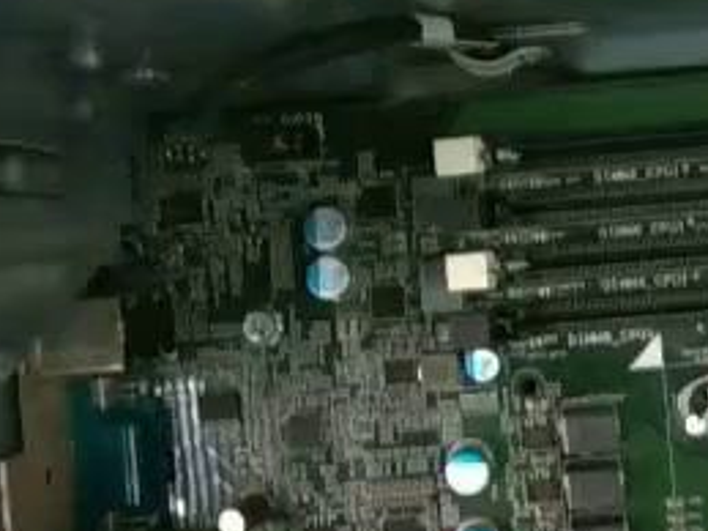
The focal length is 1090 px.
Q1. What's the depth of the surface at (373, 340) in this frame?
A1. Around 20.9 cm

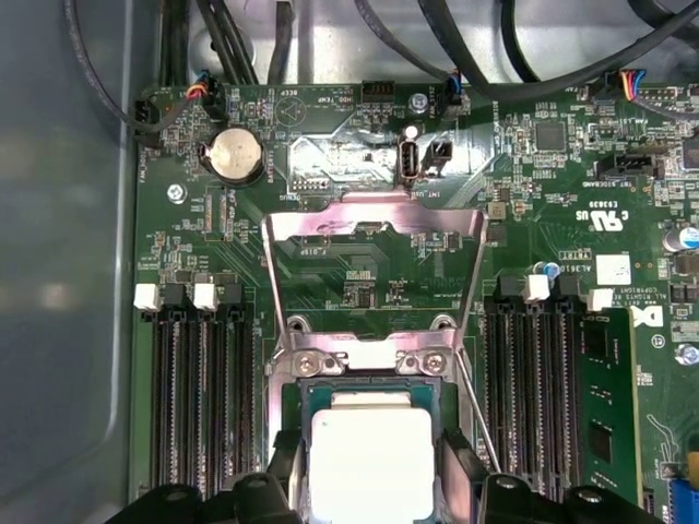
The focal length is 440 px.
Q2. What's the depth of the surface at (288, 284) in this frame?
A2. Around 16.5 cm

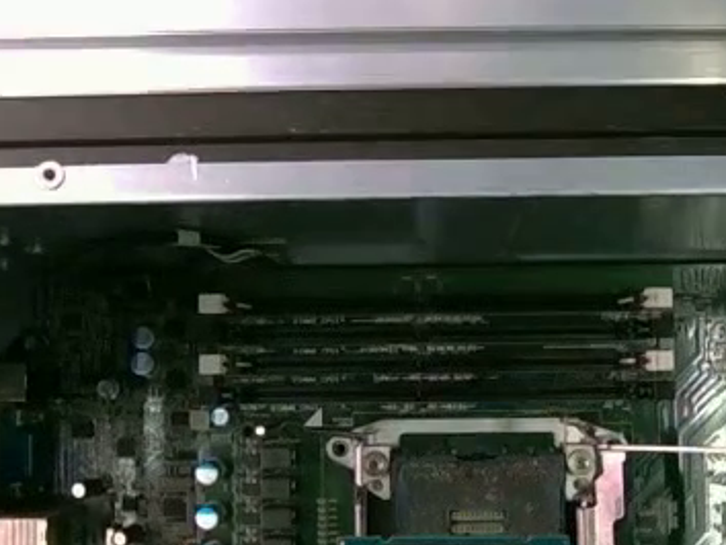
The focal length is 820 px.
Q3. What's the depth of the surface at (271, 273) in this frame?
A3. Around 28.7 cm

